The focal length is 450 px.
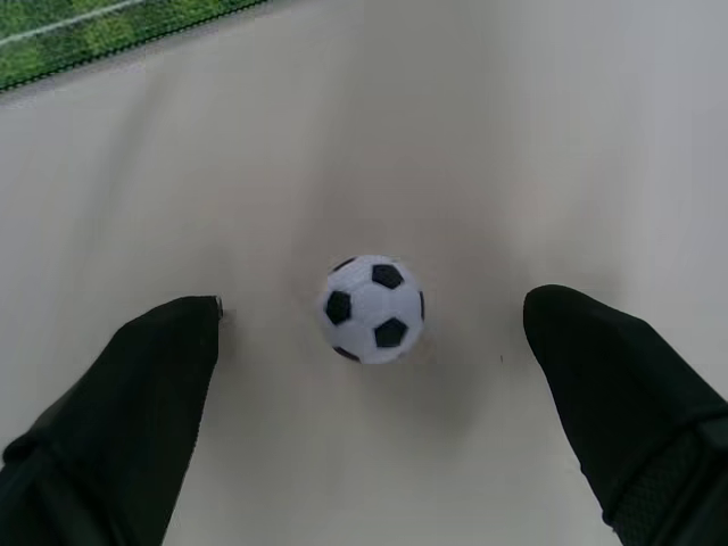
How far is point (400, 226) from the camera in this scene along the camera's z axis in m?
0.107

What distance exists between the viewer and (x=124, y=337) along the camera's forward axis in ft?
0.231

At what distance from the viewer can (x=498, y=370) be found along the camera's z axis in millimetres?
99

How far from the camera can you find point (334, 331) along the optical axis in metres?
0.096

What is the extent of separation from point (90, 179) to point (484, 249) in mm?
99

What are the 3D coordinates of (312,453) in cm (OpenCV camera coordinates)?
(-1.0, 3.8, 9.4)

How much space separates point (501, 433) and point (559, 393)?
1.7cm

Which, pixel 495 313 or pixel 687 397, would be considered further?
pixel 495 313

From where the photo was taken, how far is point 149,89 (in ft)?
0.382

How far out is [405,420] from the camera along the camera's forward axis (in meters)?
0.097

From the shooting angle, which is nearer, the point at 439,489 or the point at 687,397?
the point at 687,397

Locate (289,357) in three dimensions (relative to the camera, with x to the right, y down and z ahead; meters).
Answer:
(-0.015, 0.019, 0.100)

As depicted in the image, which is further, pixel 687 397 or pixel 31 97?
pixel 31 97

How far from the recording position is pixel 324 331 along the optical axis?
9.8cm

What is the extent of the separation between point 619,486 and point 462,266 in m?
0.053

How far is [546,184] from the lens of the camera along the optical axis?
114mm

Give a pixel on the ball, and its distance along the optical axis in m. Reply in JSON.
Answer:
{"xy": [372, 307], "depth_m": 0.093}

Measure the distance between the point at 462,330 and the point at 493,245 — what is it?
0.023m
